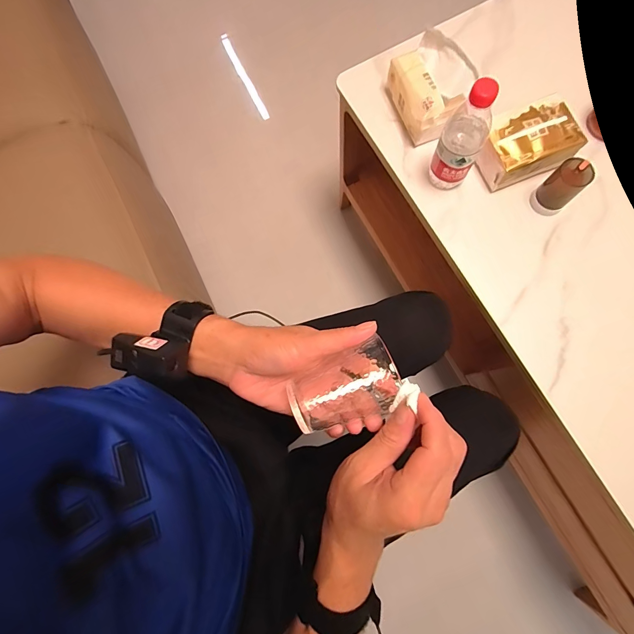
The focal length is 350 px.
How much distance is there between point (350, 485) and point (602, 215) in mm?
611

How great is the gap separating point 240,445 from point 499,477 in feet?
5.904

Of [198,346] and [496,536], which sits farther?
[496,536]

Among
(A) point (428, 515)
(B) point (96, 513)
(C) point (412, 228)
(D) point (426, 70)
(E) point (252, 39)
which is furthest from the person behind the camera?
(E) point (252, 39)

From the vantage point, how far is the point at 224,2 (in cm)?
131.1

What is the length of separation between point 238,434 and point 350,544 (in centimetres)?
21.2

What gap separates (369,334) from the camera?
0.999 feet

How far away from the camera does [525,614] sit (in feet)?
4.918

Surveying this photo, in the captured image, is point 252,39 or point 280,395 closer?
point 280,395

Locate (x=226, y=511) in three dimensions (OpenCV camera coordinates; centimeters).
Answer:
(-9.9, 21.2, 38.3)

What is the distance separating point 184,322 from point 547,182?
1.878 feet

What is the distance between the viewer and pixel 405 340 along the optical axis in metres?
0.472

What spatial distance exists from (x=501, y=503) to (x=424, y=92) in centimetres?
195.3

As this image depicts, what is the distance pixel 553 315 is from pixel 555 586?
1.441m

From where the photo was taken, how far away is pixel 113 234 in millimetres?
915

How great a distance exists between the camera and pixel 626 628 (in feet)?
2.051

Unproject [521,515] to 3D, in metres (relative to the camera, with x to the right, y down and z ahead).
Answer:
(0.931, 0.905, 1.600)

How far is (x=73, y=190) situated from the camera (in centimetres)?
79.8

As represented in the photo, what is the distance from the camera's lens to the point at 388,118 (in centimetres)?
63.2

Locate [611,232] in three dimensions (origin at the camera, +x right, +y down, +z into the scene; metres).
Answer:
(0.476, -0.136, 0.568)

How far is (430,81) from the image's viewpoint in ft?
1.850

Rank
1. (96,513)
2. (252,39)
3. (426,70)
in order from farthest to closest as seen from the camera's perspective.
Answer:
(252,39) → (426,70) → (96,513)

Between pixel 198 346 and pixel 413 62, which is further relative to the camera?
pixel 413 62
